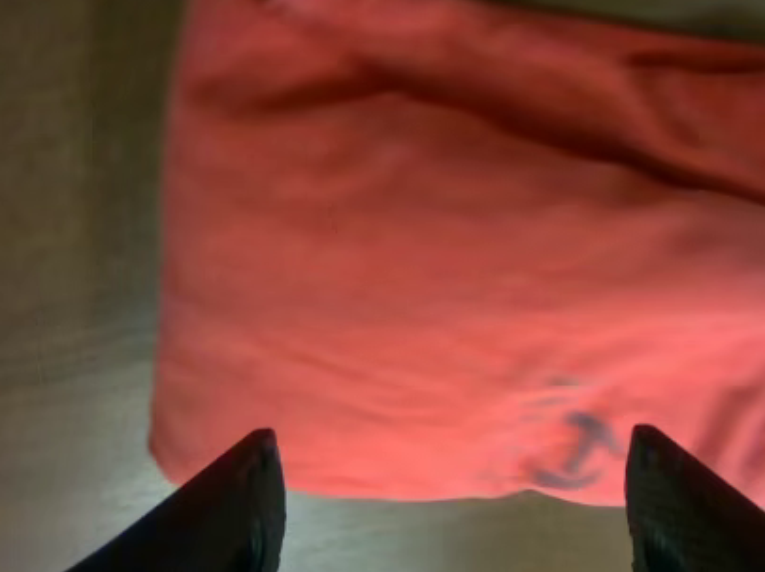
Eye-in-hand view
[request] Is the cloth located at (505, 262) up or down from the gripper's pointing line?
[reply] down
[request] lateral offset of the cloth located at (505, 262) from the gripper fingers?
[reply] 16 mm right
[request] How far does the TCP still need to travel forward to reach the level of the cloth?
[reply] 104 mm
